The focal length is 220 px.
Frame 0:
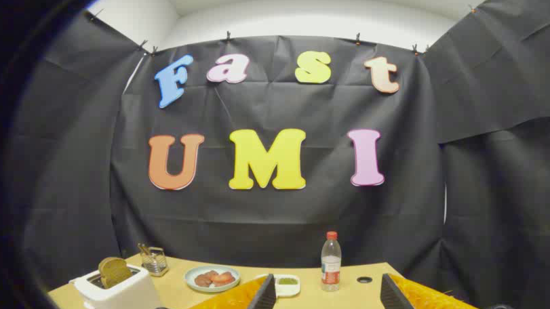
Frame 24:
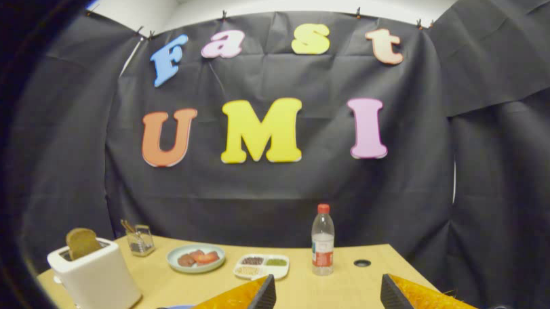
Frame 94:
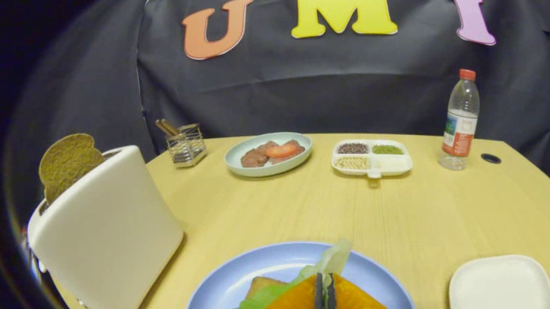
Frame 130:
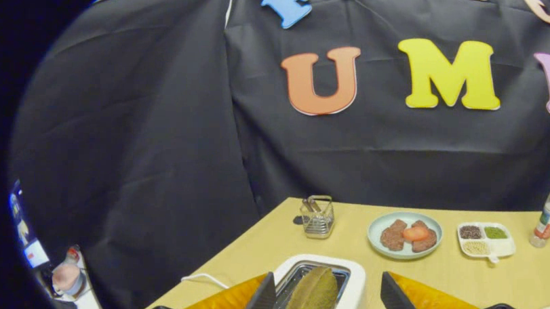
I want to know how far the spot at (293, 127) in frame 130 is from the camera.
89.3 centimetres
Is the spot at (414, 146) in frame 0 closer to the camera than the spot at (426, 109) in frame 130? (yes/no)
no
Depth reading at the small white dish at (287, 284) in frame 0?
59.2 centimetres
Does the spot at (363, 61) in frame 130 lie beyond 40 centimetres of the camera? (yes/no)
yes
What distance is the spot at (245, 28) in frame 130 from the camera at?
84.9 centimetres
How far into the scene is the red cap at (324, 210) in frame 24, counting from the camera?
54.0 centimetres
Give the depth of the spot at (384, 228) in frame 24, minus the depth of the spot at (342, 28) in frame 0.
-30.6 centimetres
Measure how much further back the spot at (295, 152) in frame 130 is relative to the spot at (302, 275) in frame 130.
66.2 centimetres
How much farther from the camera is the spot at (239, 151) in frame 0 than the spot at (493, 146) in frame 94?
62.0 centimetres
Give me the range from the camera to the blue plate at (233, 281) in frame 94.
19.3 centimetres
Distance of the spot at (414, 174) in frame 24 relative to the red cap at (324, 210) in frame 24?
55.0 centimetres
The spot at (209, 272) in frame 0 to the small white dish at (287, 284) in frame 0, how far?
30.1 centimetres
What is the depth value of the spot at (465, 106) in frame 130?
52.9 centimetres
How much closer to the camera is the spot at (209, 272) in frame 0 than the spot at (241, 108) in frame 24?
31.8 centimetres
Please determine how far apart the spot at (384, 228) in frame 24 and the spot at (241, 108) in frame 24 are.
91.0 centimetres
